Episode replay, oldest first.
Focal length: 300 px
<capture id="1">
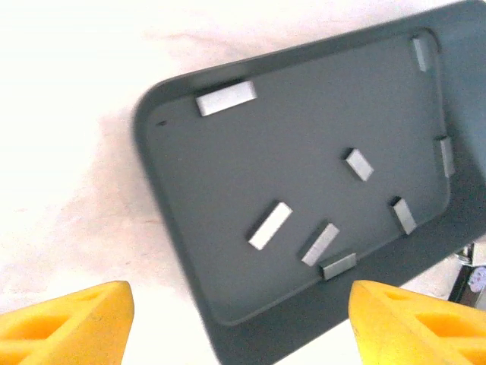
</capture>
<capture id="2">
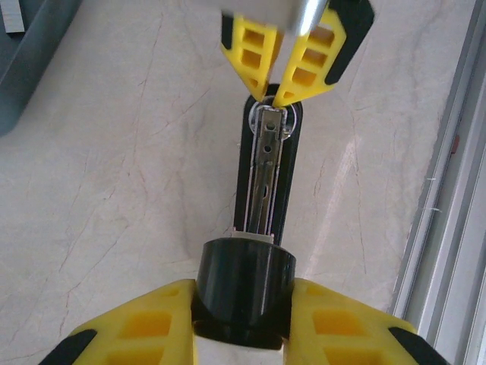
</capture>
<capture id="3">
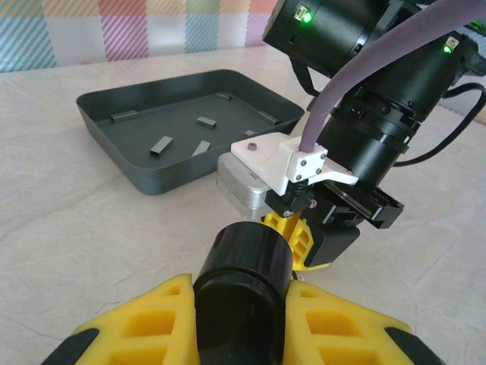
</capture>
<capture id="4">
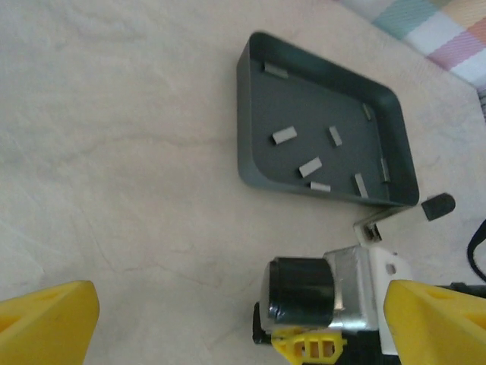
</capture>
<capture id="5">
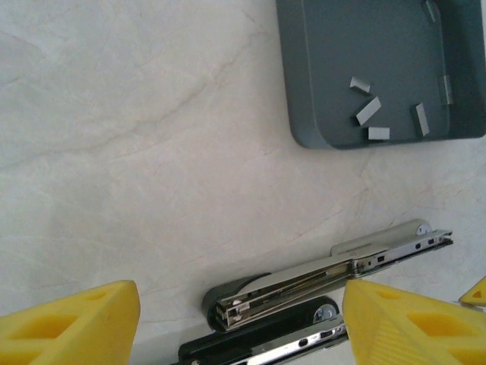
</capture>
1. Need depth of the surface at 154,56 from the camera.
approx. 215 millimetres
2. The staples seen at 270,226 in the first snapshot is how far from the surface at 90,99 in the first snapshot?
approx. 141 millimetres
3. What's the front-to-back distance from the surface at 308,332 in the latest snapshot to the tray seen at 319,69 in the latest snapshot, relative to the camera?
approx. 40 millimetres
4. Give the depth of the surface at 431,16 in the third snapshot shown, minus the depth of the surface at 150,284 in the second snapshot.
-145 millimetres
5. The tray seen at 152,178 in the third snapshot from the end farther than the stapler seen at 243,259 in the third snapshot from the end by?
approx. 222 millimetres
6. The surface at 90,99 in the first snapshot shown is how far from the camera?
approx. 167 millimetres
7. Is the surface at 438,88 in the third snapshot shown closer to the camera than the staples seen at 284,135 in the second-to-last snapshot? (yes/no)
yes
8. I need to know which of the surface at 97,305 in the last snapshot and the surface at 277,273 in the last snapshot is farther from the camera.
the surface at 277,273 in the last snapshot
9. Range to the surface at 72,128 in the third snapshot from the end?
approx. 390 millimetres
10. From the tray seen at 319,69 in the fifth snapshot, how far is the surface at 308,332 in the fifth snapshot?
approx. 233 millimetres
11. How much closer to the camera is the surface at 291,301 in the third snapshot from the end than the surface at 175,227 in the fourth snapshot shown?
197 millimetres
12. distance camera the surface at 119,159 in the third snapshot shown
approx. 310 millimetres
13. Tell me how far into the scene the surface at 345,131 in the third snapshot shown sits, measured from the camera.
approx. 203 millimetres
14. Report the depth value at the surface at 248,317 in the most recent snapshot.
approx. 214 millimetres
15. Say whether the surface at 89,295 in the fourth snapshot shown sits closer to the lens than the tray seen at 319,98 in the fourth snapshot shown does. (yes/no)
yes
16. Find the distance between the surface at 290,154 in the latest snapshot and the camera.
approx. 267 millimetres
